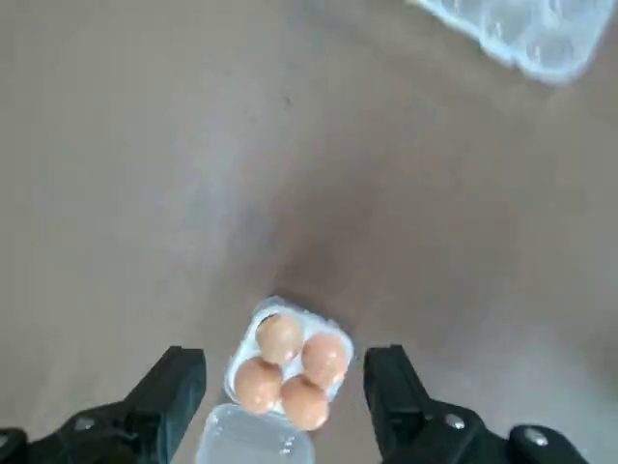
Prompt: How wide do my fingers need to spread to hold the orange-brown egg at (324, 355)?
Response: 4.0 centimetres

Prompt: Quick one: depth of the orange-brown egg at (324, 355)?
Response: 32.9 centimetres

